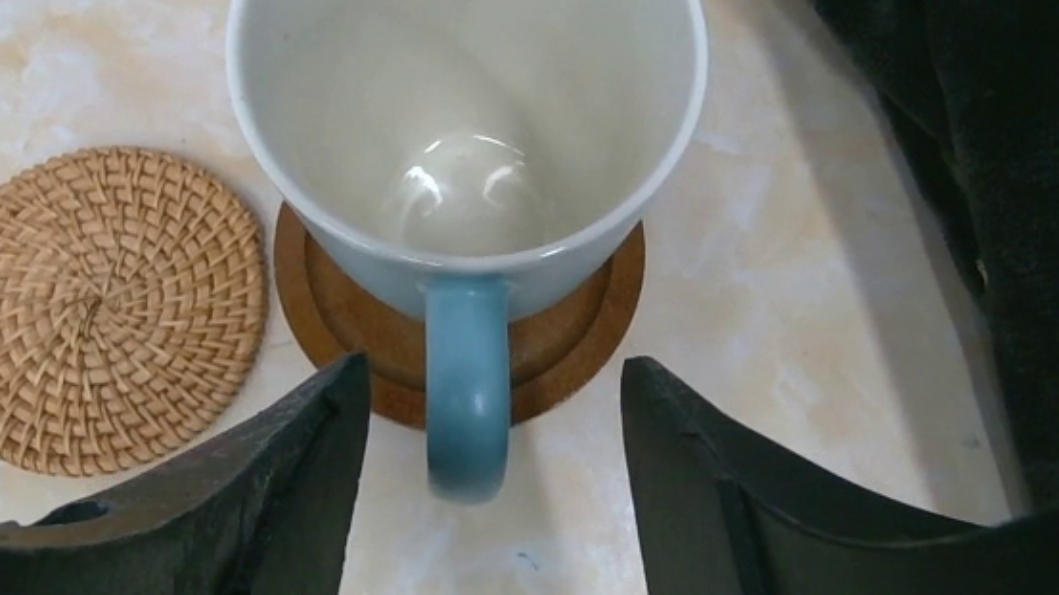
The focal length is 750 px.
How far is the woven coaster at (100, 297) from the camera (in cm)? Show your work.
Real span ≈ 9.7 cm
Edge pixels: (96, 150), (96, 473)
Apparent span = 473 - 150 = 323 px
Distance = focal length × real span / apparent span = 750 × 9.7 / 323 = 22.5 cm
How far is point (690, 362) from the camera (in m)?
0.23
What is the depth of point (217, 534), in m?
0.07
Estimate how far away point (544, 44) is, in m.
0.18
